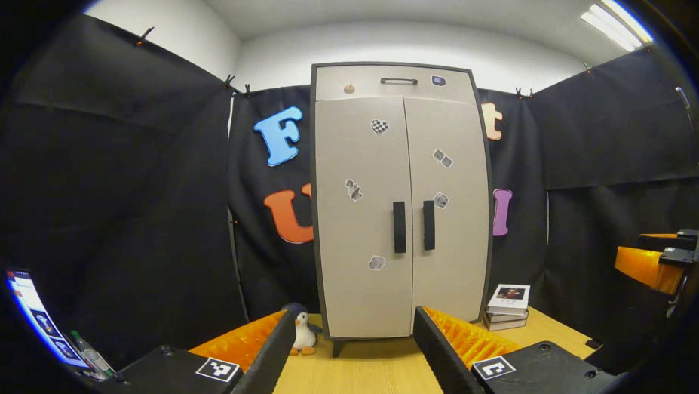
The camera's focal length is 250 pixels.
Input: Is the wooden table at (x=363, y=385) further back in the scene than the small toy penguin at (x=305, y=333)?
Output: No
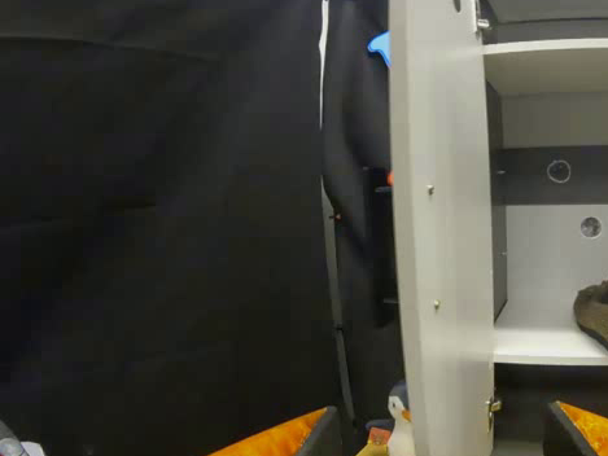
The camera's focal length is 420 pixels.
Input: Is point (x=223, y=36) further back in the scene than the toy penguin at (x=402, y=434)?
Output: Yes
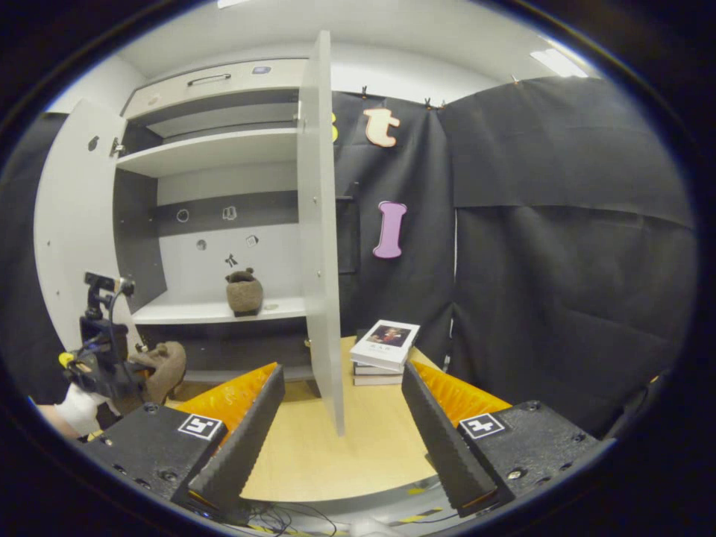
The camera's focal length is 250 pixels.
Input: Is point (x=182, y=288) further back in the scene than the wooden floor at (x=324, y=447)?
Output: Yes
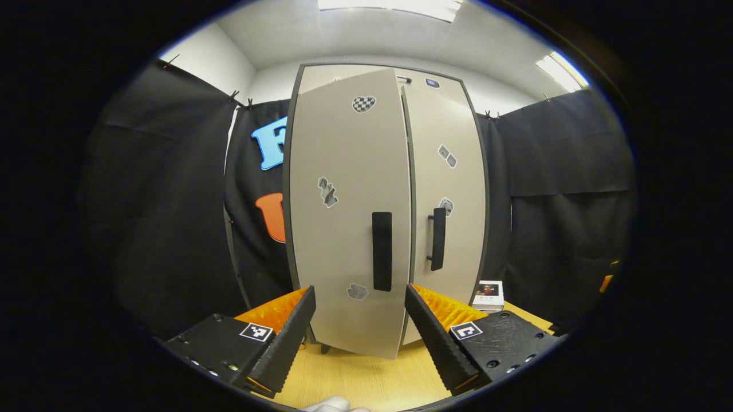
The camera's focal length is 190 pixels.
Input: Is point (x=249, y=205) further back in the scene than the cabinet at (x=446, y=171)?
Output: Yes
